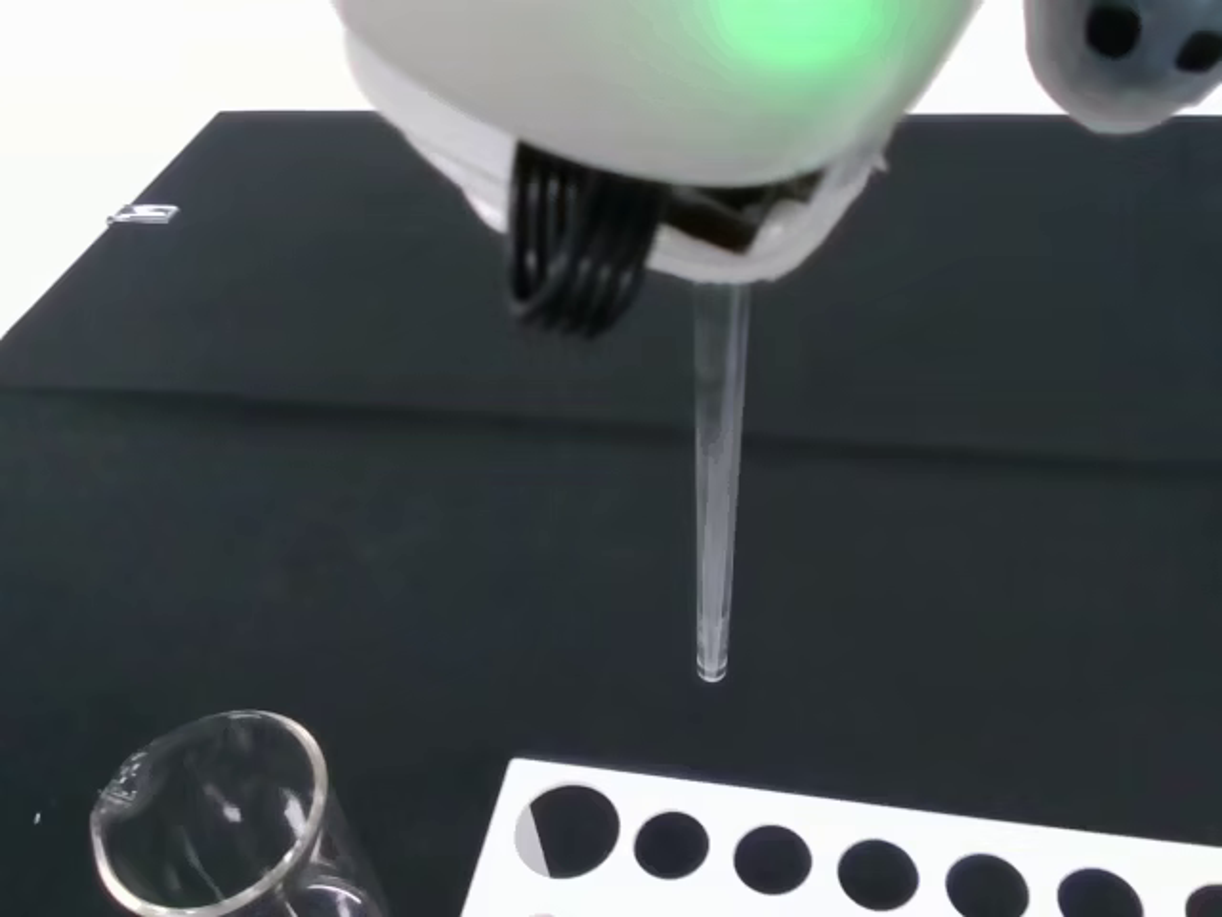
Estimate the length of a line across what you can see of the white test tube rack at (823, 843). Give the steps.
Physical size ≈ 18.6 cm
Edges: (485, 837), (1140, 837)
Size in the image = 1140 - 485 = 655 px
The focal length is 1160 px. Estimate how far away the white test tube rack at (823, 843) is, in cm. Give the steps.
Distance = focal length * physical size / size in the image = 1160 * 18.6 / 655 = 32.9 cm
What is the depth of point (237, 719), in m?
0.369
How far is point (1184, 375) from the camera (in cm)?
59.2
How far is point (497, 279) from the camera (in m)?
0.715
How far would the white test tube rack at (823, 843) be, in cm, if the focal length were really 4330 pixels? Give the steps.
Distance = focal length * physical size / size in the image = 4330 * 18.6 / 655 = 123.0 cm
